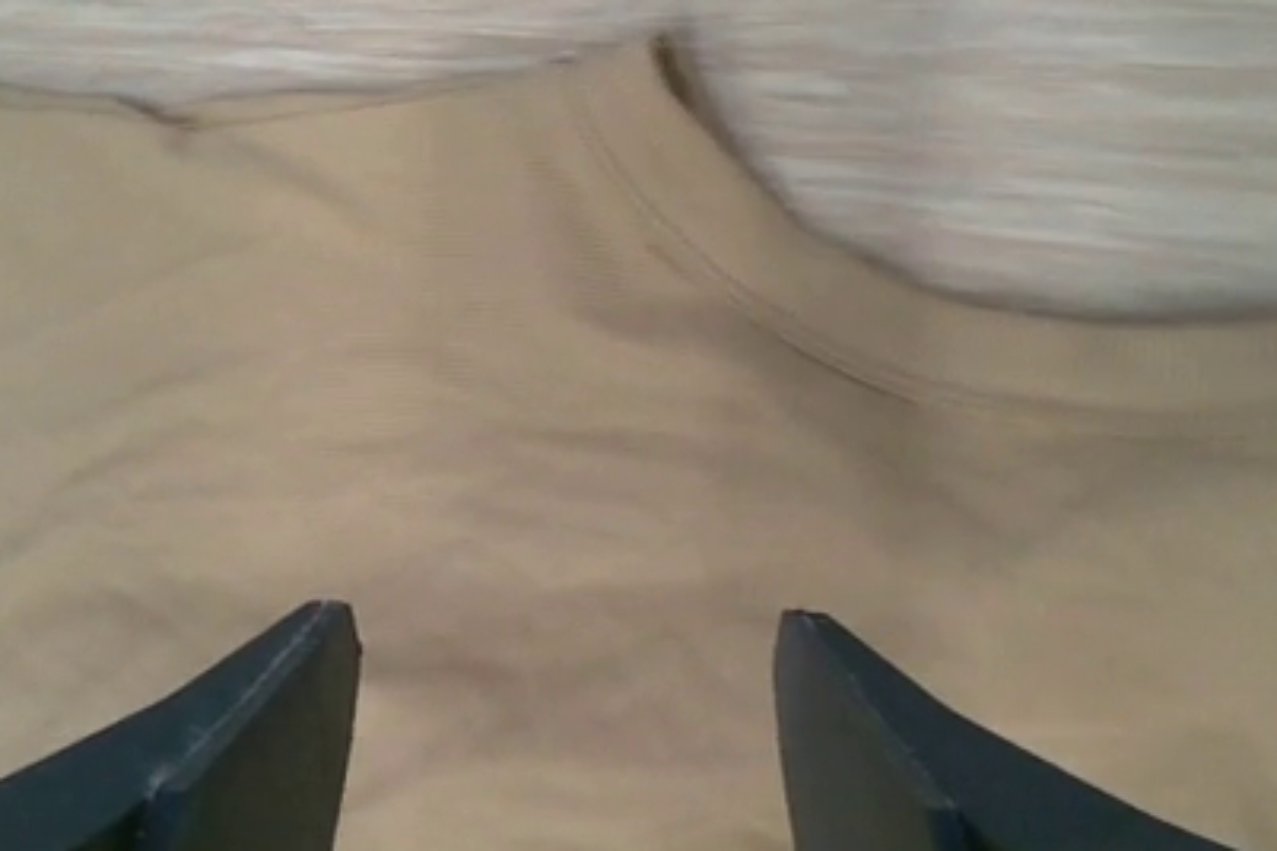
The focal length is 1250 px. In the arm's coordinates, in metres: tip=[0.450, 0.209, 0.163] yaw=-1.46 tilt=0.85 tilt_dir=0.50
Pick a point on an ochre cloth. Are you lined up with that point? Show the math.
Ochre cloth: at (100, 385)
Spot straight below the gripper: (821, 500)
Offset right in the image: about -0.209 m
Offset up in the image: about 0.022 m
Image right, in the arm's axes = (cos(yaw), sin(yaw)) = (cos(-1.46), sin(-1.46)) = (0.111, -0.994)
Image up, in the arm's axes = (-sin(yaw), cos(yaw)) = (0.994, 0.111)
Move = offset right * image right + offset up * image up = -0.209 * (0.111, -0.994) + 0.022 * (0.994, 0.111) = (-0.001, 0.210) m
Target = tip + move = (0.450, 0.209) + (-0.001, 0.210) = (0.449, 0.419) m
Distance to move = sqrt((-0.001)^2 + 0.210^2) = 0.210 m
Lined up (within 0.02 m)? 0.210 >= 0.02, so no
